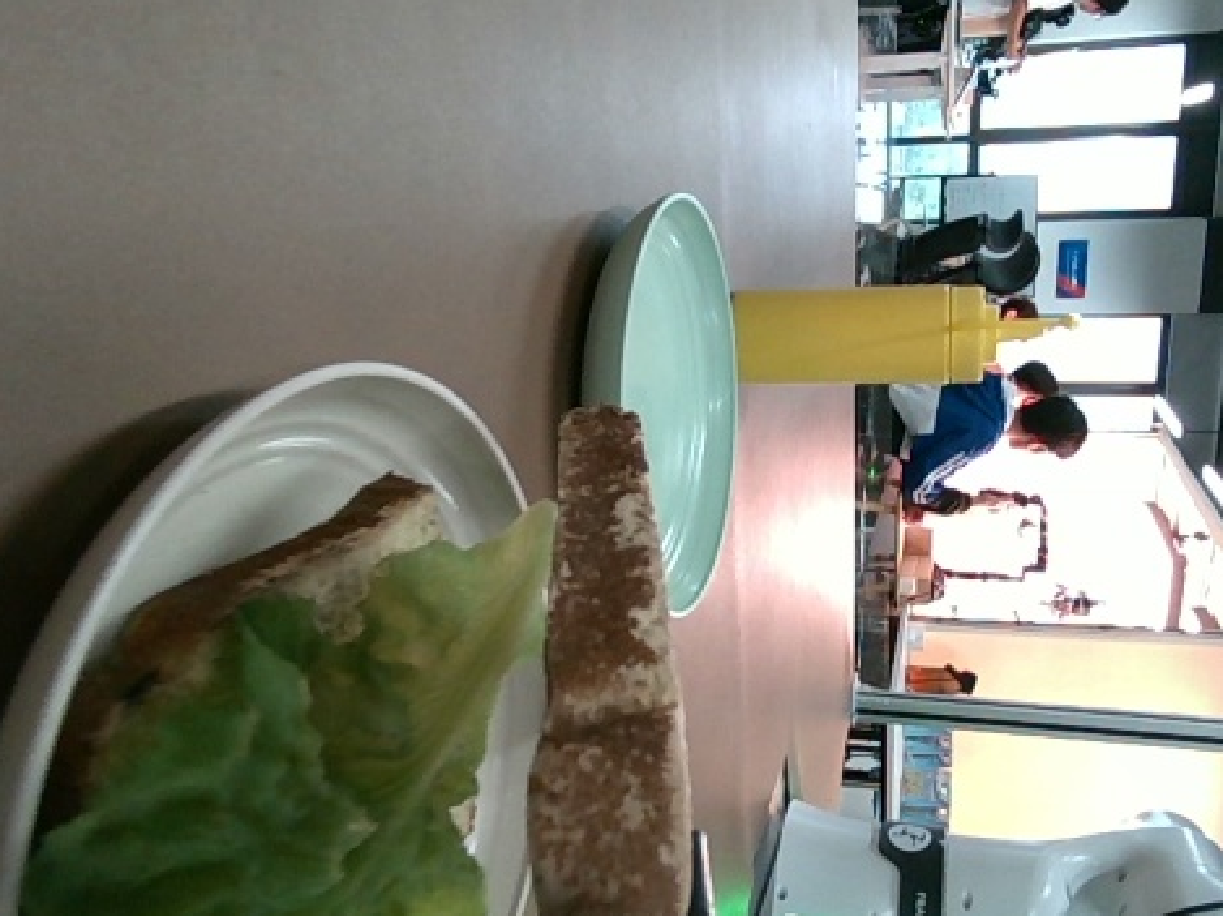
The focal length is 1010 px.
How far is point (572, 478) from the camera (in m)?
0.18
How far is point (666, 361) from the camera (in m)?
0.52
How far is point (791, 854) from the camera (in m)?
0.88
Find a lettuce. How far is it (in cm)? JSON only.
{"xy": [290, 812], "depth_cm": 19.1}
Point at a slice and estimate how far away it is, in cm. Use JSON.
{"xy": [611, 682], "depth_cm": 13.7}
